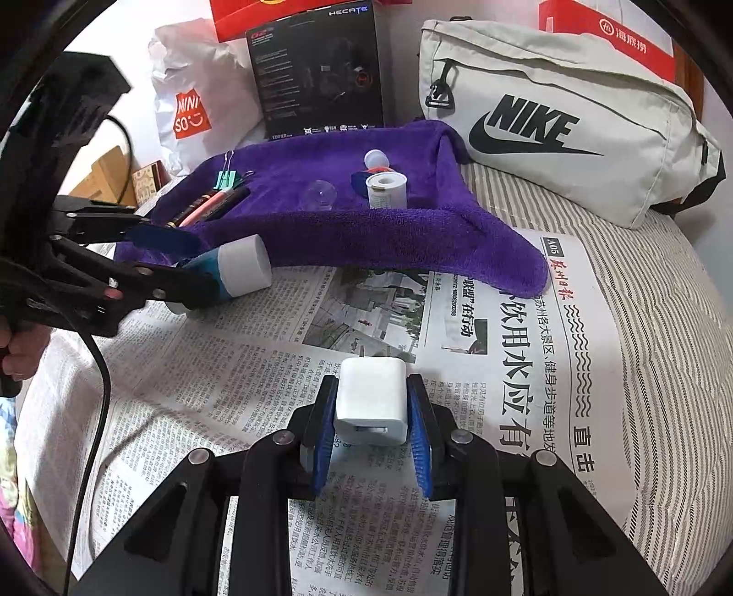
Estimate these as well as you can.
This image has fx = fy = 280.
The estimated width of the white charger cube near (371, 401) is 2.6 centimetres.
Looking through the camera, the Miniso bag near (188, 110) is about 29.2 centimetres away.
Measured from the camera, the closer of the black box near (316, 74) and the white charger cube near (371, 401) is the white charger cube.
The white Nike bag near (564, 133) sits 18.3 centimetres from the camera.
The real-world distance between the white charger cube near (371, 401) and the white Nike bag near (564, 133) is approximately 28.6 centimetres.
